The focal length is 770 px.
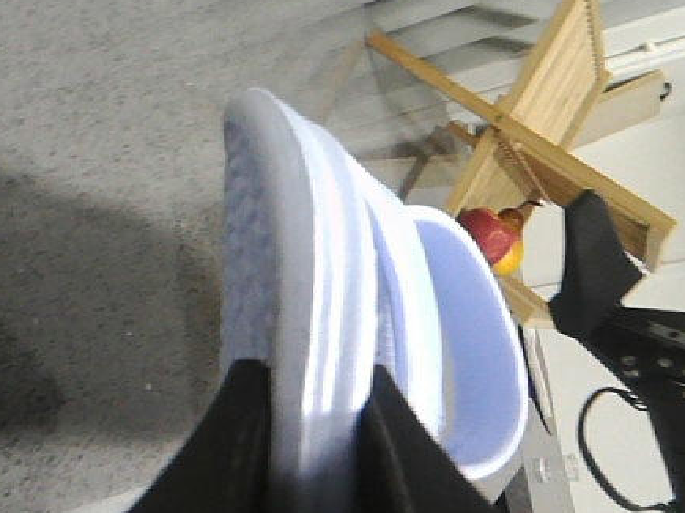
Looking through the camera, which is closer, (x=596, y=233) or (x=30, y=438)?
(x=30, y=438)

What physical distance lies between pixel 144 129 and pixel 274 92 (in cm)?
21.1

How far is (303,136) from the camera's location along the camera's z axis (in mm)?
121

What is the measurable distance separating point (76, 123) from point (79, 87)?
0.066 feet

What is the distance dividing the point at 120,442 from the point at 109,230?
0.10 metres

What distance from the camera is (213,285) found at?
445mm

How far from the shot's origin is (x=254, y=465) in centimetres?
8.6

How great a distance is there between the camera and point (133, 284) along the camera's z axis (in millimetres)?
370

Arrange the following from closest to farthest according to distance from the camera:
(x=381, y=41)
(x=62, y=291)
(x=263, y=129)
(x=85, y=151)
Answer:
(x=263, y=129), (x=62, y=291), (x=85, y=151), (x=381, y=41)

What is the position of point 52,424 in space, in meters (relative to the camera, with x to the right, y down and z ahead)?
(-0.112, 0.064, 0.302)

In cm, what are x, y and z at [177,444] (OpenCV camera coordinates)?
(-8.0, 9.0, 38.0)

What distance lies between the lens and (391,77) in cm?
100.7

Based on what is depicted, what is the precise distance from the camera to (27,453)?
28.7cm

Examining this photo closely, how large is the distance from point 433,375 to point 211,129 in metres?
0.34

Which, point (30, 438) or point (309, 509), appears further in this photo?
point (30, 438)

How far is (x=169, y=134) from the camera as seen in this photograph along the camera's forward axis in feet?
1.41

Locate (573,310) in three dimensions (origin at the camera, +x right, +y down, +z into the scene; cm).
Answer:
(11.8, 2.7, 40.5)

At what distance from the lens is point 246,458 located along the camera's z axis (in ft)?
0.28

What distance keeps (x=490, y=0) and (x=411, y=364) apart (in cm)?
95.4

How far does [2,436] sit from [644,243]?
71.9 centimetres

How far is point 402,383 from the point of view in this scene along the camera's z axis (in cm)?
15.8

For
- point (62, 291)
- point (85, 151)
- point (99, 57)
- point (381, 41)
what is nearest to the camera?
point (62, 291)

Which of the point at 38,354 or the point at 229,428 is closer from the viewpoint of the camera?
the point at 229,428
